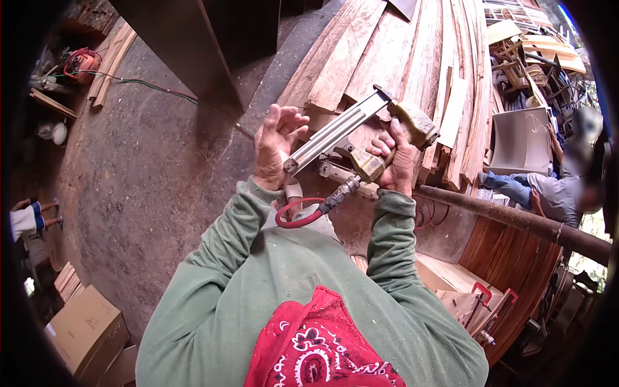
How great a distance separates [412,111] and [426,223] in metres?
1.49

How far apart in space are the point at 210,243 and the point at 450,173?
1.31 metres

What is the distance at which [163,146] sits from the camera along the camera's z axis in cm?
112.5

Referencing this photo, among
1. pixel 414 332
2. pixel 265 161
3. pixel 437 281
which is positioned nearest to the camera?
pixel 414 332

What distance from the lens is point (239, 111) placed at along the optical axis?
1.19 m

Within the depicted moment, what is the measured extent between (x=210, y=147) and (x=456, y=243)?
2.41 m

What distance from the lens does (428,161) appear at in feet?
3.13

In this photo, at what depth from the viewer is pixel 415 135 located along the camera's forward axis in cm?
34.2

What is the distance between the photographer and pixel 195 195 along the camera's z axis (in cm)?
121.2

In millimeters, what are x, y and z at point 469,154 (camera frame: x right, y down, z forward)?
(1036, -233, 1022)

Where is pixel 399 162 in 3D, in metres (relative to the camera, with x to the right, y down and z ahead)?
(0.150, -0.048, 0.328)

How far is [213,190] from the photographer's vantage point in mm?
1229

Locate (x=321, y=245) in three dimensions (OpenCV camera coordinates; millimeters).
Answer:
(15, 121, 417)

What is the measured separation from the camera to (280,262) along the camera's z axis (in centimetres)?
29.4

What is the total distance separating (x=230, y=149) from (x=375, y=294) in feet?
4.05

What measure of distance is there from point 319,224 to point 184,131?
45.15 inches

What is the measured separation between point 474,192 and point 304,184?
4.815ft

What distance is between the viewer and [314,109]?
91.9 centimetres

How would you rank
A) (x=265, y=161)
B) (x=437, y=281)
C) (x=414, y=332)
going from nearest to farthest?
(x=414, y=332) → (x=265, y=161) → (x=437, y=281)

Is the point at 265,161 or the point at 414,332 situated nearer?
the point at 414,332

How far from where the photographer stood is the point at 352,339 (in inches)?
5.54
